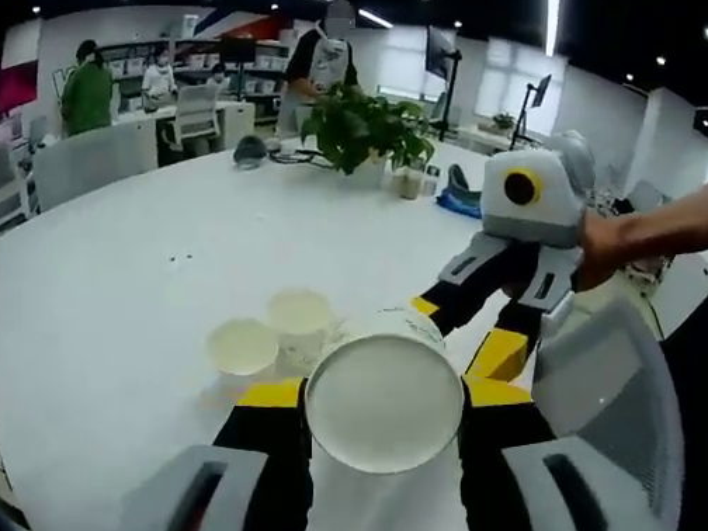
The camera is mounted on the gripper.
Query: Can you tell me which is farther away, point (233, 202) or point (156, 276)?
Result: point (233, 202)
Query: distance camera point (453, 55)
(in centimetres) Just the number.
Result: 173
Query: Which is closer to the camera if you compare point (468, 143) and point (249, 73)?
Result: point (468, 143)
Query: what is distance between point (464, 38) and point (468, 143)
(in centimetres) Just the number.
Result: 289
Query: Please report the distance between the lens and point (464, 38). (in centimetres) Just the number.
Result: 419
